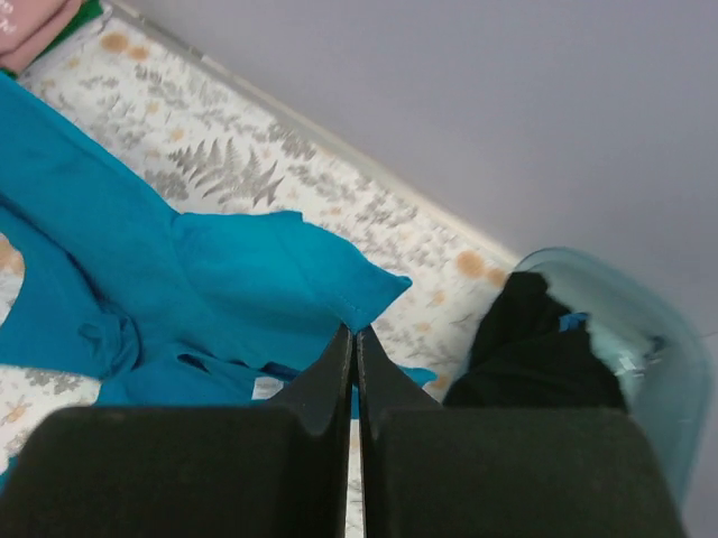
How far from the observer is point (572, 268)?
0.52 m

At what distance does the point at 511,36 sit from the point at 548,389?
0.34 meters

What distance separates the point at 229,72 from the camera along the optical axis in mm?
658

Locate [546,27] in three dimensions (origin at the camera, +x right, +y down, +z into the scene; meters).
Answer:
(0.162, -0.213, 0.376)

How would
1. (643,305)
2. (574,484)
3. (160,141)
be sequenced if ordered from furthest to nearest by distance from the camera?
(160,141)
(643,305)
(574,484)

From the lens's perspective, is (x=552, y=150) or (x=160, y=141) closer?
(x=552, y=150)

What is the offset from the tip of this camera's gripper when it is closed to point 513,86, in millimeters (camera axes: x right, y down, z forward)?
(154, -205, 286)

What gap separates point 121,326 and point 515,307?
0.40 metres

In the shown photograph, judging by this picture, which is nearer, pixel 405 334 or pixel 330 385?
pixel 330 385

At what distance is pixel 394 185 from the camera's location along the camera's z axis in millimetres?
621

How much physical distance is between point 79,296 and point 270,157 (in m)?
0.30

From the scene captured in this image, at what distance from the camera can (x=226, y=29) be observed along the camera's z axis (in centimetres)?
60.3

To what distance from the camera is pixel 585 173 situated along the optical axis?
463 millimetres

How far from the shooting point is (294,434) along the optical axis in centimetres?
4.0

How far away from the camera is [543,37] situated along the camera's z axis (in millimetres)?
384

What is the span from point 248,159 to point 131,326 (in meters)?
0.28

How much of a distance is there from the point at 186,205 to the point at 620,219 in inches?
20.35

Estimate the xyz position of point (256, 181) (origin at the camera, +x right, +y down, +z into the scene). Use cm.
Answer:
(-13.8, -12.5, 59.2)

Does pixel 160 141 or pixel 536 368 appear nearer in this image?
pixel 536 368

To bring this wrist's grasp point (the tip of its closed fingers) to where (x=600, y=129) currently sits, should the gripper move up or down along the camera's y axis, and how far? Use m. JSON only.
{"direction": "up", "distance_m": 0.158}

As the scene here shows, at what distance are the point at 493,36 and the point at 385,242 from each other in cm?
26.8

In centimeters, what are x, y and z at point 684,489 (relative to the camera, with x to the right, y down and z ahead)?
(32.4, 21.4, 43.4)

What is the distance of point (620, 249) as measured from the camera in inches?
20.12

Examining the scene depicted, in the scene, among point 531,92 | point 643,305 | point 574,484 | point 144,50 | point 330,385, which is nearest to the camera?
point 574,484

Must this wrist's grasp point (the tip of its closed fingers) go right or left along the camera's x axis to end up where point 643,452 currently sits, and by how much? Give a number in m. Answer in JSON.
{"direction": "right", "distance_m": 0.022}

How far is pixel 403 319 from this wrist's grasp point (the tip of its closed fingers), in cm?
40.4

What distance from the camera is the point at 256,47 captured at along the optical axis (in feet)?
1.96
